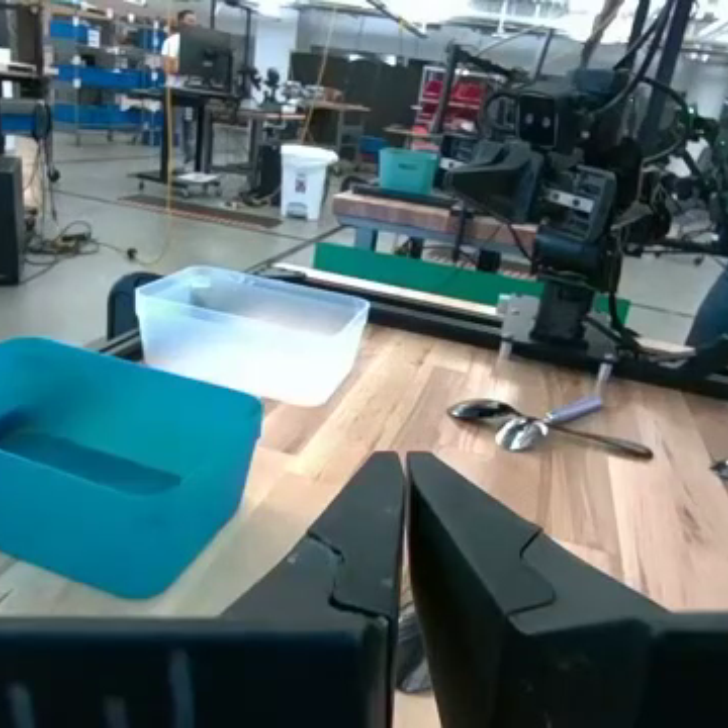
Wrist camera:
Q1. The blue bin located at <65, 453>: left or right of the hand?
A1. left

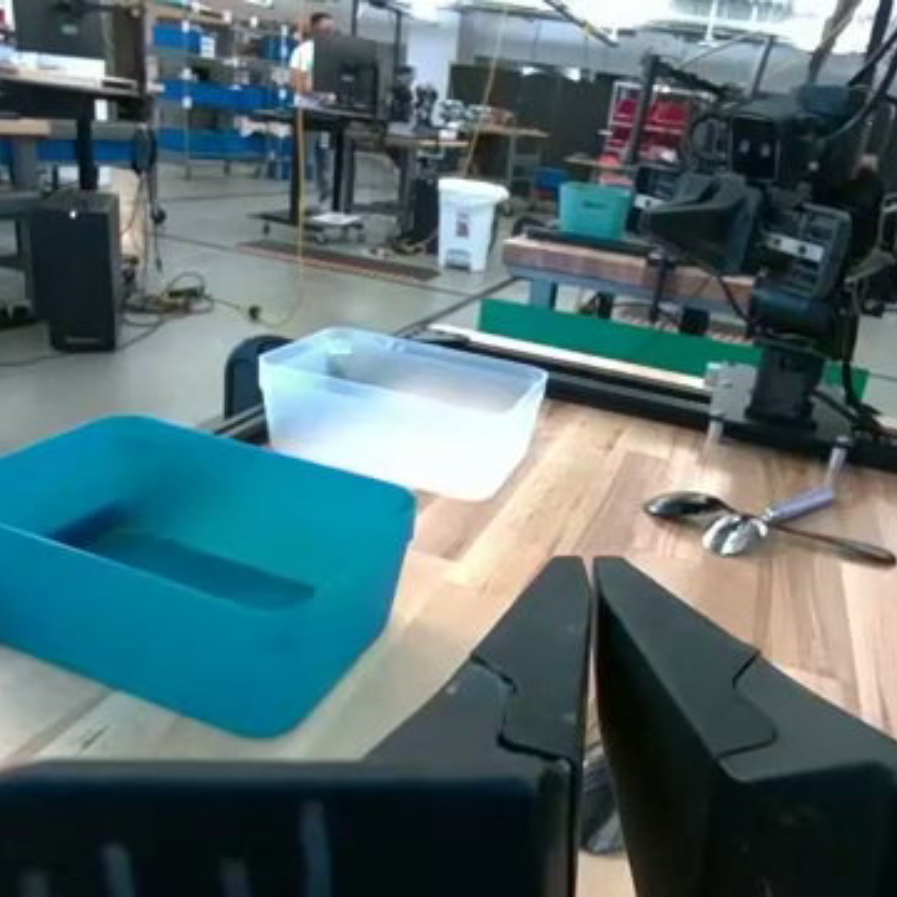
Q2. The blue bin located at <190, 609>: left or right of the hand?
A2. left

